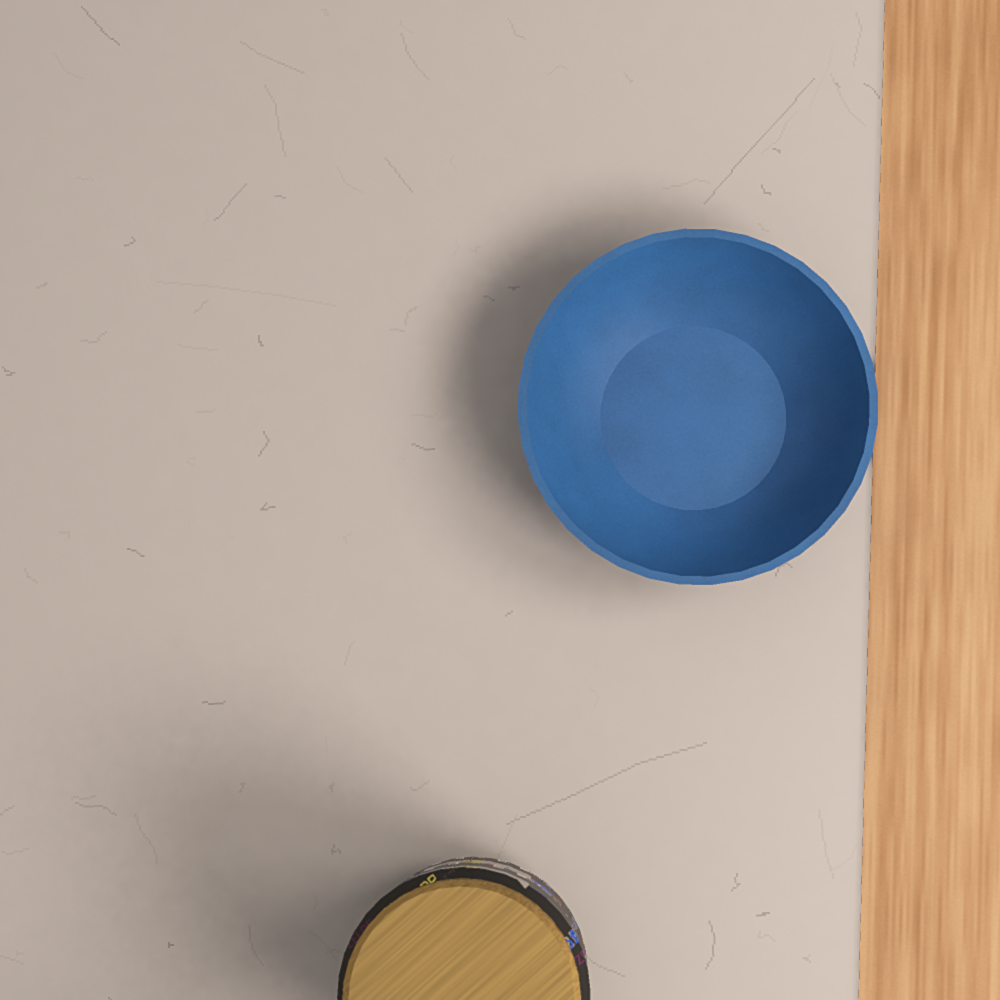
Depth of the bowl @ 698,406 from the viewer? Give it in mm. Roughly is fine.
I'd say 903 millimetres.

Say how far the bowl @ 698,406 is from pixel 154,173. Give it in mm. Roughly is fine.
They're about 215 millimetres apart.

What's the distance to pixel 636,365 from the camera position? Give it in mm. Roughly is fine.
The depth is 905 millimetres.

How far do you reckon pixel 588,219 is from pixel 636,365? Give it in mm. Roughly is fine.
I'd say 57 millimetres.

